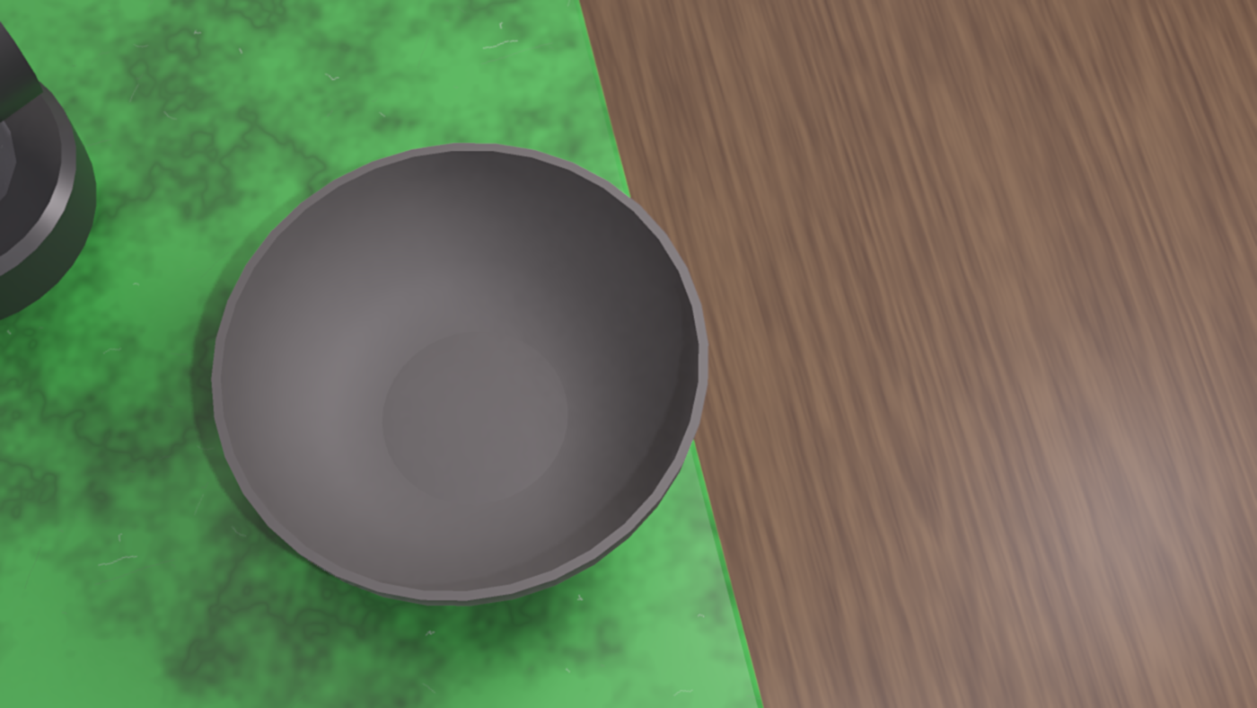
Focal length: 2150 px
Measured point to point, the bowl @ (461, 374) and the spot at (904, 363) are 98 cm apart.
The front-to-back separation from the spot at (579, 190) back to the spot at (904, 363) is 96 cm.
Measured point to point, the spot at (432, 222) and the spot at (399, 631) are 14 cm apart.
